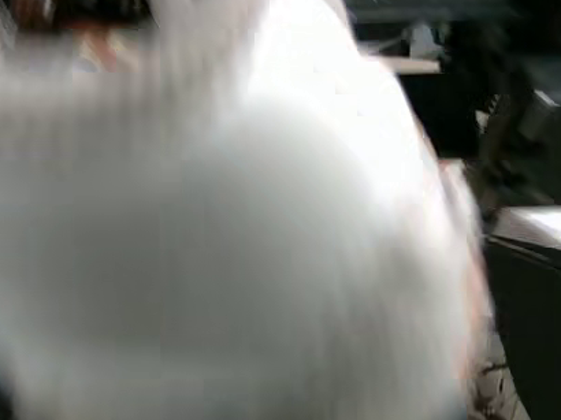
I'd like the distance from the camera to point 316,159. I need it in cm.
Roughly 6.1 centimeters
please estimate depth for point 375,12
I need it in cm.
Roughly 8.0 centimeters
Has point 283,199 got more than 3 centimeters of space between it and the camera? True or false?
True
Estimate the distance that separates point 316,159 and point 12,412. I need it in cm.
Roughly 5.0 centimeters
